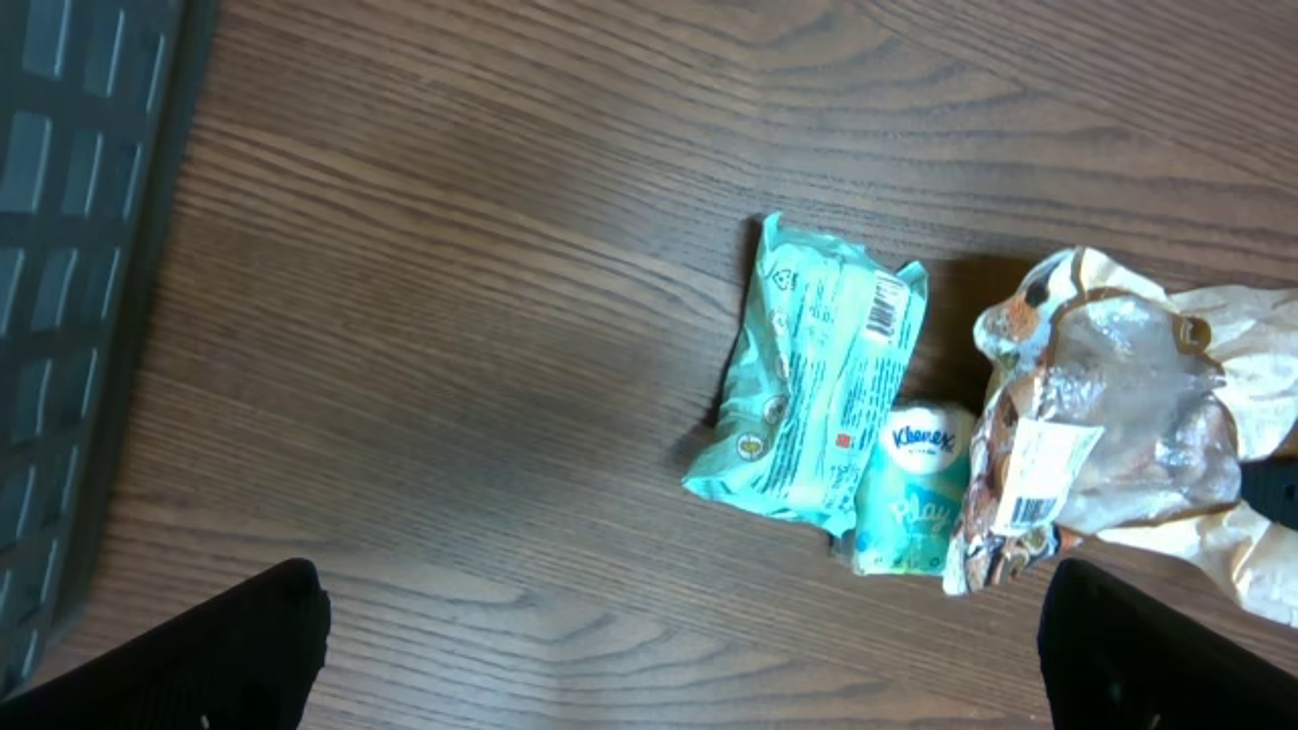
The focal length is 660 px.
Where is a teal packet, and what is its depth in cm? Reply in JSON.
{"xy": [832, 307], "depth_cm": 26.9}
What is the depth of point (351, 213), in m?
0.273
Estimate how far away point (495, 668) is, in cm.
30.8
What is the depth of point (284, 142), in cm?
26.7
